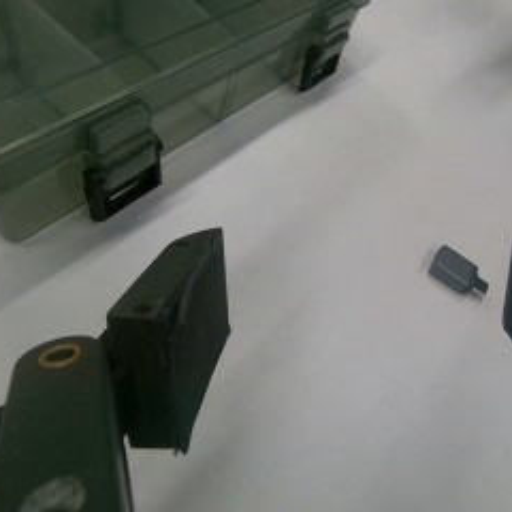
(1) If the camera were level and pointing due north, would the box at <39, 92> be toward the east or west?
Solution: west
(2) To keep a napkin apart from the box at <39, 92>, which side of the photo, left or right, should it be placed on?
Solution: right
